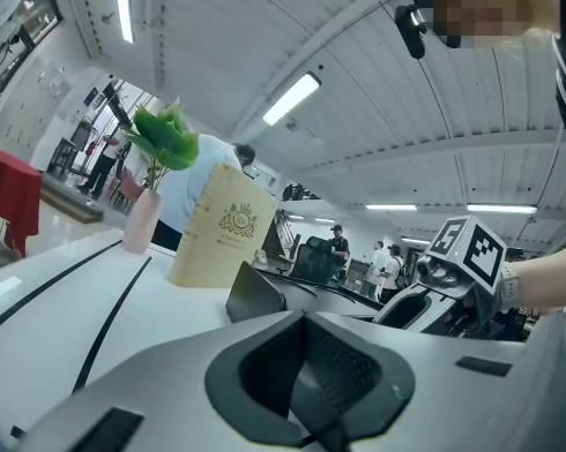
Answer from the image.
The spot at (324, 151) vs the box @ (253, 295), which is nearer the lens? the box @ (253, 295)
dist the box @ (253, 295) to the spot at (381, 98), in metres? ~2.48 metres
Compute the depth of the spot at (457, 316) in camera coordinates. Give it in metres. ~0.12 metres
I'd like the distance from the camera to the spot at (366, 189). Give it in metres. ~3.91 metres
